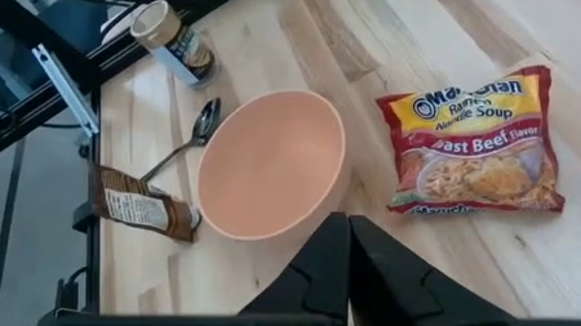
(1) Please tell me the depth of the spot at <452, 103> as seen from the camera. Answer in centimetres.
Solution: Roughly 33 centimetres.
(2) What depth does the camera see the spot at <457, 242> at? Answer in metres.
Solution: Depth: 0.34 metres.
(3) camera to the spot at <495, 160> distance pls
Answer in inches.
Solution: Close to 12 inches.
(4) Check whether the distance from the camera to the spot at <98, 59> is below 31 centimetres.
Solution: Nope.
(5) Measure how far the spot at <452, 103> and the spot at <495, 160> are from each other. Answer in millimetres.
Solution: Around 56 millimetres, point to point.
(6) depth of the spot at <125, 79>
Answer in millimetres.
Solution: About 693 millimetres from the camera.
